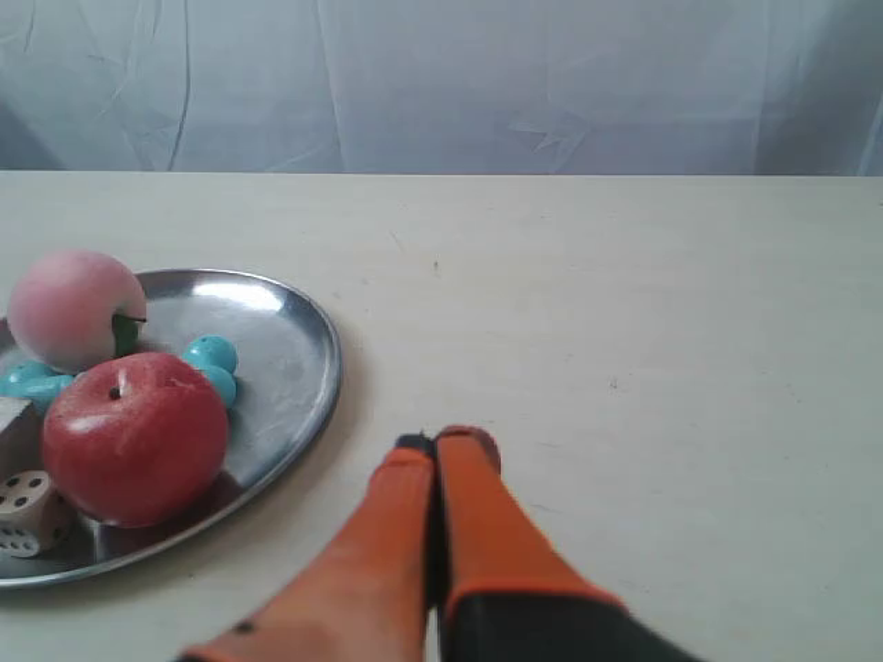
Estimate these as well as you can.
Q: How far should you strafe to line up with the plate seen at (283, 337) in inches?
A: Left by 4.1 inches.
Q: How far forward is the plate seen at (283, 337), measured from the fingertips along where the gripper points in inches?
A: Approx. 13.0 inches.
